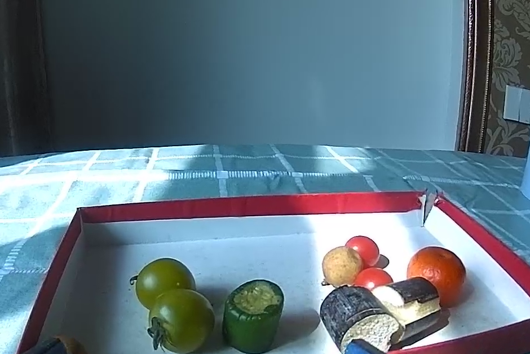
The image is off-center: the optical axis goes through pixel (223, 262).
1. Give me the signed offset of the green pepper chunk from the camera along each of the axes x right, y down, z forward, in cm.
(2.4, 3.4, 21.9)
